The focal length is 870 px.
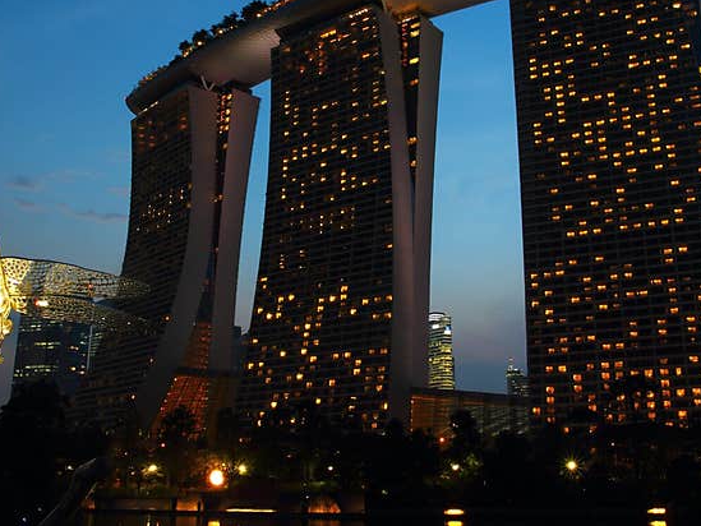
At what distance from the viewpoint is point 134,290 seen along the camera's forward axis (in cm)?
1621

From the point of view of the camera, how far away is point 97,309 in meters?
15.9

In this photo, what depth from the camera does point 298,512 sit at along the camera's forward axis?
261ft

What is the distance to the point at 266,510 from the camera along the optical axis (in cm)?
8039

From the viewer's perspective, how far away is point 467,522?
67.6 m

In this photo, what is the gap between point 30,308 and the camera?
15729 mm

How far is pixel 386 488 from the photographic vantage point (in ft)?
259

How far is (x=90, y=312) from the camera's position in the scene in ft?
52.4

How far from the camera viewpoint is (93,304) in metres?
16.0
